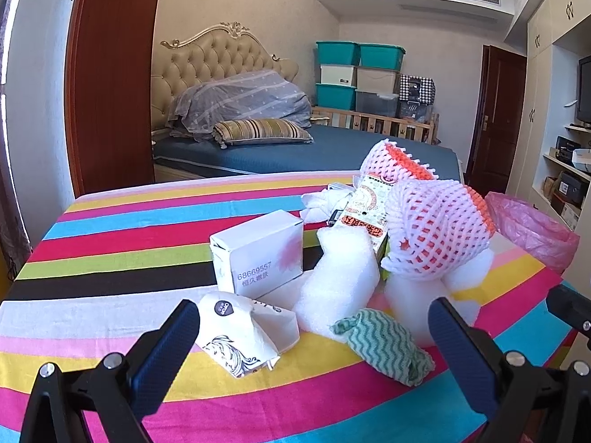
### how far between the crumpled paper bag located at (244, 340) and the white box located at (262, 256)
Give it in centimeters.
roughly 9.3 cm

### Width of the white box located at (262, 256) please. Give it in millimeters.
roughly 94 mm

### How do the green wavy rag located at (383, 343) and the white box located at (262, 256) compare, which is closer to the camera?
the green wavy rag

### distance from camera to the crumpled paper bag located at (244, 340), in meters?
roughly 0.168 m

